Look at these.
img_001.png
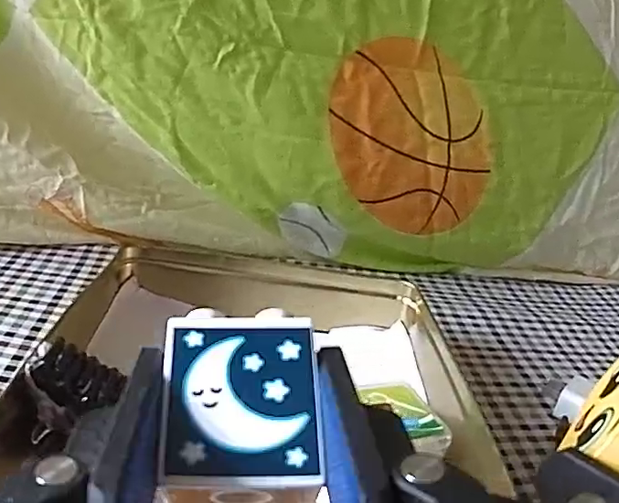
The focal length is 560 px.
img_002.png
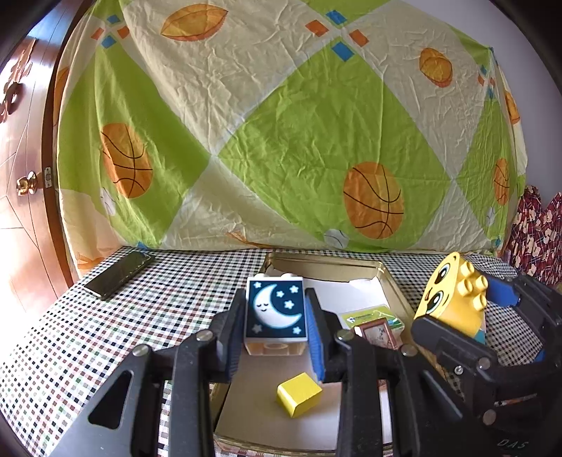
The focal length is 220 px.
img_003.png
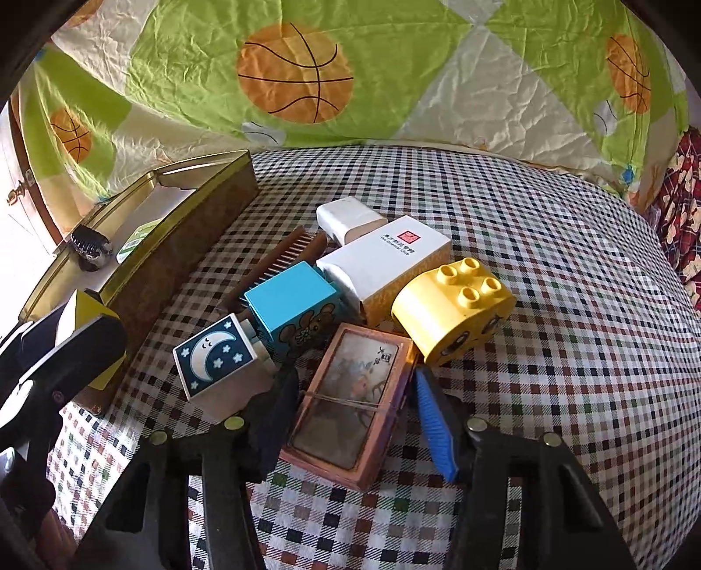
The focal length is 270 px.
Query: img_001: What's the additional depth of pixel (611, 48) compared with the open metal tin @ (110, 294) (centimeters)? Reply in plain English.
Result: 12.5 cm more distance.
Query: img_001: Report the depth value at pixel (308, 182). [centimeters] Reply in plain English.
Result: 44.0 cm from the camera.
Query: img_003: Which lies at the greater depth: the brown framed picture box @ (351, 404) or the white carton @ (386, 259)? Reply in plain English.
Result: That's the white carton.
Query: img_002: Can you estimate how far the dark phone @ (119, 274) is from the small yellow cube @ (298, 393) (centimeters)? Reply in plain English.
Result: ~35.8 cm
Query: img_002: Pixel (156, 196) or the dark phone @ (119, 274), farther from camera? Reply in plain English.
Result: Pixel (156, 196) is further.
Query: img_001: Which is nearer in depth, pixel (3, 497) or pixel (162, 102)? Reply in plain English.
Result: Pixel (3, 497) sits closer.
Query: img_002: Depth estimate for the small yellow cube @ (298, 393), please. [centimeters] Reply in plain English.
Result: About 13.6 cm.
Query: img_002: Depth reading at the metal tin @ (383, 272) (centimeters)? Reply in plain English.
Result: The metal tin @ (383, 272) sits about 31.0 cm away.
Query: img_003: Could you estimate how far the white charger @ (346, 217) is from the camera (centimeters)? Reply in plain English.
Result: About 18.7 cm.
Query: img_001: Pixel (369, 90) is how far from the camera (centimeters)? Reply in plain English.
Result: Somewhere near 42.0 cm.
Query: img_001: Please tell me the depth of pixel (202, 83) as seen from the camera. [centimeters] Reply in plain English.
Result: Maybe 39.6 cm.
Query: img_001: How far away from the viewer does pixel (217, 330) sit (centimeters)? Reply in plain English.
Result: Maybe 11.5 cm.
